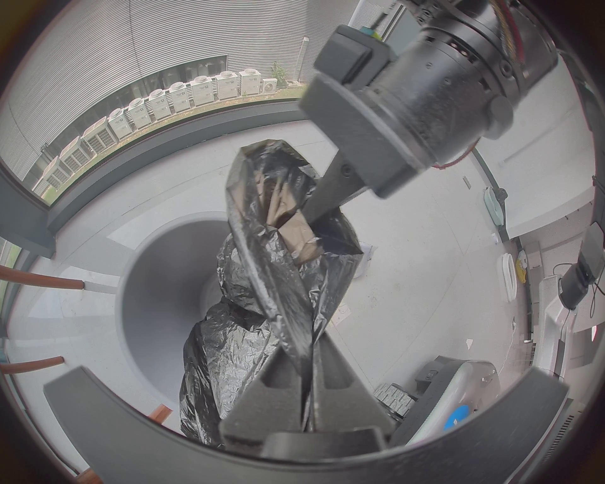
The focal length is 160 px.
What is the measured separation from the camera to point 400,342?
1.371 ft

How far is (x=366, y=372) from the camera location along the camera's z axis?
367mm

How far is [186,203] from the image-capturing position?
0.37m

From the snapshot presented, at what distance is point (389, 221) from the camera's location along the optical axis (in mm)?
536

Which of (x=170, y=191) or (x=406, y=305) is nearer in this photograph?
(x=170, y=191)

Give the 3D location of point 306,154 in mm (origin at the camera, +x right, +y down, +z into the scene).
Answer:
(16, -304, 524)

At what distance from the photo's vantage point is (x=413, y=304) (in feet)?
1.54

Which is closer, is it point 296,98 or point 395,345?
point 395,345

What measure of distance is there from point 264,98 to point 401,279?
795 mm

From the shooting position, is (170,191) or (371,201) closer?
(170,191)

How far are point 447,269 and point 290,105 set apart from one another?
94.6 centimetres

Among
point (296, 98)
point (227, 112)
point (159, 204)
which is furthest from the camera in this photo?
point (296, 98)

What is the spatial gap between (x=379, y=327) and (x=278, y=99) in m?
0.85

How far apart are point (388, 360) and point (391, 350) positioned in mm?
31

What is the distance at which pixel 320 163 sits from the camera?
52.7 cm

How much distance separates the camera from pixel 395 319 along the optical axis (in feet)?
1.43

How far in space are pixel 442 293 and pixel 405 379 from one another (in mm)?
367

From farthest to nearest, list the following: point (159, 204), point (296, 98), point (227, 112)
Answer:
point (296, 98) > point (227, 112) > point (159, 204)

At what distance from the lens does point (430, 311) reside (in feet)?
1.58

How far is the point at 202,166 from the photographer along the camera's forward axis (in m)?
0.41

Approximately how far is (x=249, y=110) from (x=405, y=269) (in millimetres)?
765

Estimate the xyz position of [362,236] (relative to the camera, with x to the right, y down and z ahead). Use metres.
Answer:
(0.188, -0.019, 0.486)

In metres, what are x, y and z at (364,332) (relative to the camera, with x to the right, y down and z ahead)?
(0.172, 0.247, 0.400)
